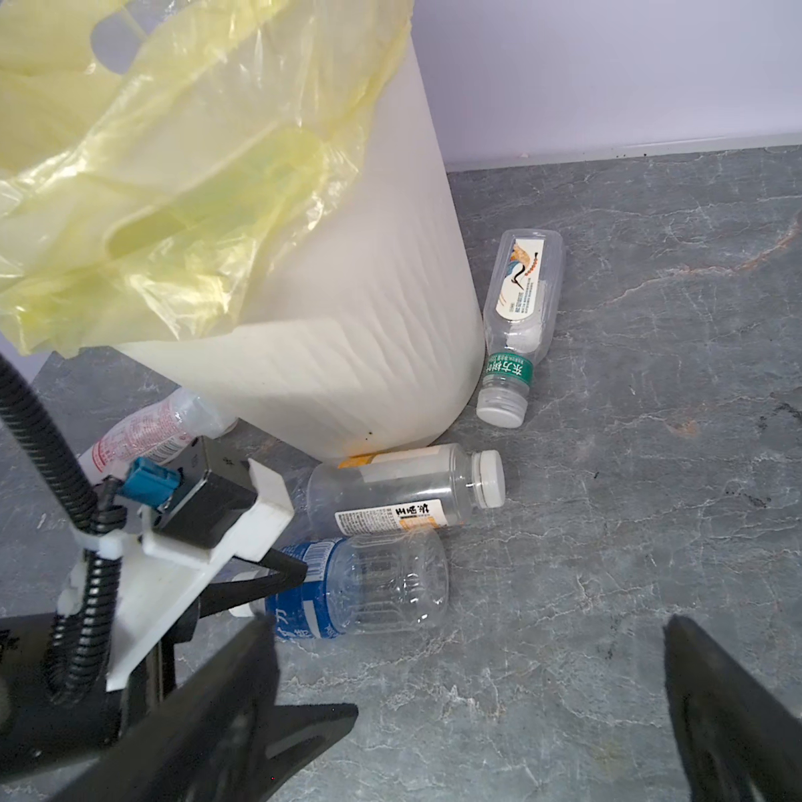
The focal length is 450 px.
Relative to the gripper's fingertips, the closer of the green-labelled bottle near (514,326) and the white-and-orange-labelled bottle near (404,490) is the white-and-orange-labelled bottle.
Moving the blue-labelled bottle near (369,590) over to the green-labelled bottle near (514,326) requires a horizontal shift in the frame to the right.
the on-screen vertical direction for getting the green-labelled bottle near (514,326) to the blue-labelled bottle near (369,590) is down
